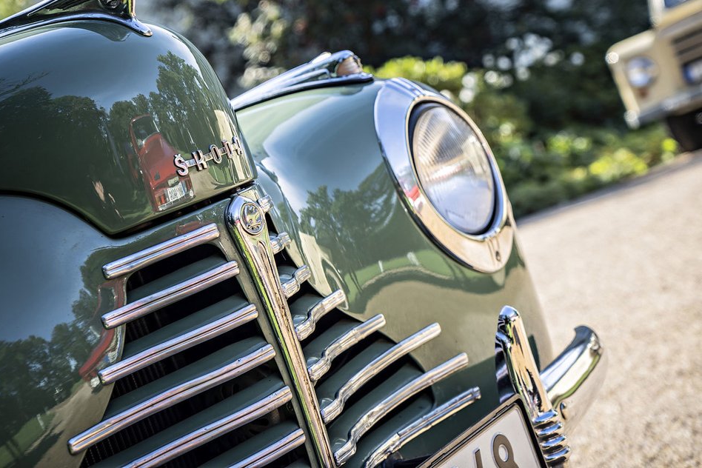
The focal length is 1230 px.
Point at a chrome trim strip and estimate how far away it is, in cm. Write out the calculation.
Location: (281, 323)
Endpoints: (238, 196), (329, 467)
Apparent span = √((329 − 238)² + (467 − 196)²) = 286 px
Physical span ≈ 29.8 cm
Distance from the camera = focal length × physical span ÷ apparent span = 1230 × 29.8 ÷ 286 = 128.2 cm
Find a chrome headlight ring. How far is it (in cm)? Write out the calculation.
Location: (412, 190)
Endpoints: (381, 87), (497, 269)
Apparent span = √((497 − 381)² + (269 − 87)²) = 216 px
Physical span ≈ 26.6 cm
Distance from the camera = focal length × physical span ÷ apparent span = 1230 × 26.6 ÷ 216 = 151.5 cm
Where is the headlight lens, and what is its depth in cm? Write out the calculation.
Location: (453, 169)
Endpoints: (428, 109), (478, 233)
Apparent span = √((478 − 428)² + (233 − 109)²) = 134 px
Physical span ≈ 16.9 cm
Distance from the camera = focal length × physical span ÷ apparent span = 1230 × 16.9 ÷ 134 = 155.1 cm
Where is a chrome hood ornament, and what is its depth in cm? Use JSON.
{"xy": [75, 4], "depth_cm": 138.9}
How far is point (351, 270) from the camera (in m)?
1.415
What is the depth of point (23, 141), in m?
1.226
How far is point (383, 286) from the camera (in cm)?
142.9
